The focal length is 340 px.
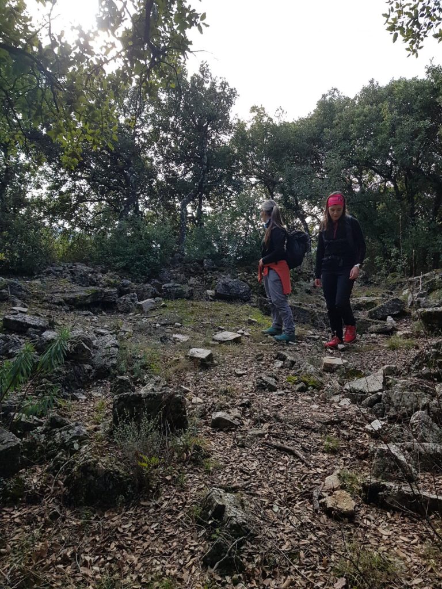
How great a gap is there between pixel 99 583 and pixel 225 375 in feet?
9.19

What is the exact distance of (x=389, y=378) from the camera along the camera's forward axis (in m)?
3.31

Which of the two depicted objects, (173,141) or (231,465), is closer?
(231,465)

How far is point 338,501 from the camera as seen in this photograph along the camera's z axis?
1.97 metres

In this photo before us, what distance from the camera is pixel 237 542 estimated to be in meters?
1.70

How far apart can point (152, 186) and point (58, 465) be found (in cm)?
1791

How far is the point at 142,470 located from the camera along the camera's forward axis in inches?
86.8

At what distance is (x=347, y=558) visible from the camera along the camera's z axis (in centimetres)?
150

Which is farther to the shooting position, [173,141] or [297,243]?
[173,141]

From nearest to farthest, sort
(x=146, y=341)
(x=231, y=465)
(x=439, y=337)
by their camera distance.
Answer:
(x=231, y=465) → (x=439, y=337) → (x=146, y=341)

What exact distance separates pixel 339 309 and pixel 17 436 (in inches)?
180

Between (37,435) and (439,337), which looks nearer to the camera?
(37,435)

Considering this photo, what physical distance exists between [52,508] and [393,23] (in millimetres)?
5686

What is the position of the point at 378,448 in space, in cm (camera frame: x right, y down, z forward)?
(106, 103, 226)

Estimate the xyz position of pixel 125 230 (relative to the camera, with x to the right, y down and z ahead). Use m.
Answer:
(-3.67, -2.46, 12.93)

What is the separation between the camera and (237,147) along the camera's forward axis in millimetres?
18156

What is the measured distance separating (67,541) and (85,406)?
1648mm

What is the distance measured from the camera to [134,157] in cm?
1678

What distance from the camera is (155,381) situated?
373cm

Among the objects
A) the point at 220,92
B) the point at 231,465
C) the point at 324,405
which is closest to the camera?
the point at 231,465

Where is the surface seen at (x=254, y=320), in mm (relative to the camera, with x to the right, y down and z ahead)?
(737, 561, 7395)

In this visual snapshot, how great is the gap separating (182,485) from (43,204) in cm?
1752

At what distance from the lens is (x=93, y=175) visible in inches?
666
